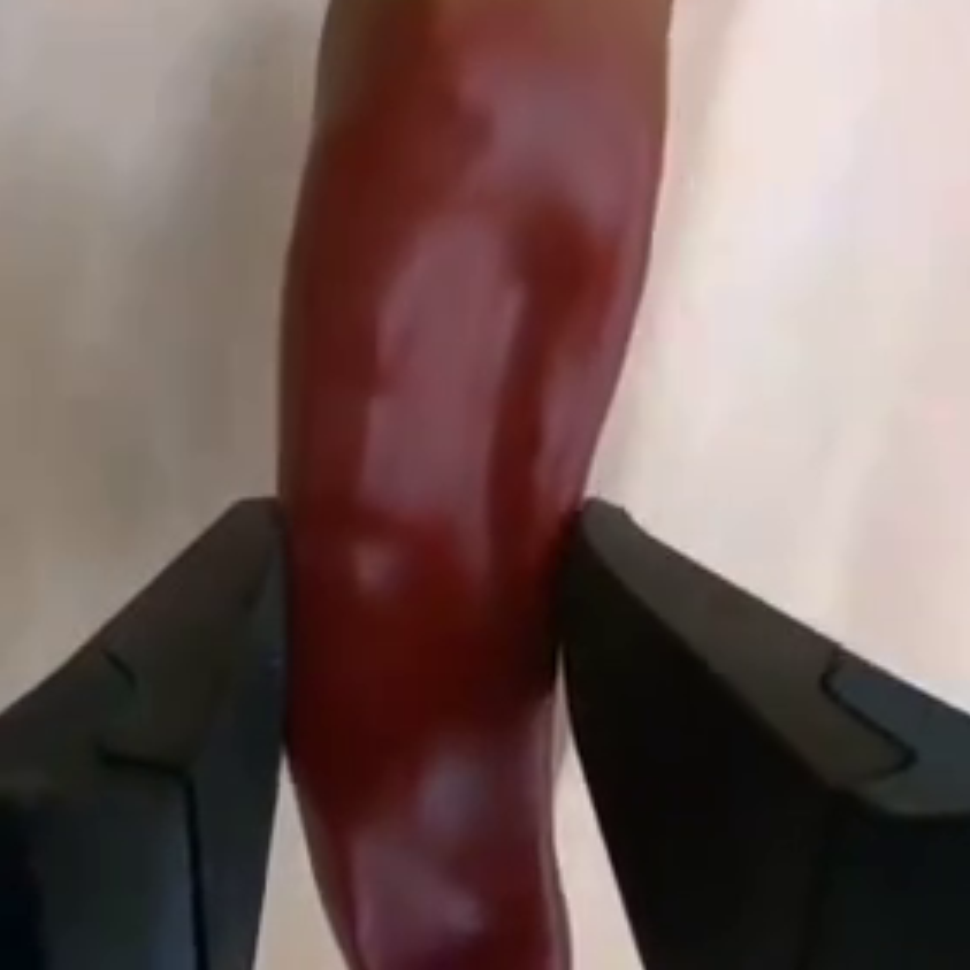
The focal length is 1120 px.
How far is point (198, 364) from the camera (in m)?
0.17
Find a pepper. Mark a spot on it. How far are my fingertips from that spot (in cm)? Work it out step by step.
Where the fingertips would meet: pixel (436, 550), depth ~ 10.9 cm
Pepper: pixel (478, 198), depth ~ 9.8 cm
Ahead = object depth - fingertip depth = 9.8 - 10.9 = -1.1 cm
Right of the fingertips ~ 0.3 cm
Down from the fingertips ~ -3.3 cm
Total distance = sqrt(ahead**2 + right**2 + down**2) = sqrt((-1.1)**2 + 0.3**2 + (-3.3)**2) = 3.5 cm
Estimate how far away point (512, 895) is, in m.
0.10
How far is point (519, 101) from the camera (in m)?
0.10
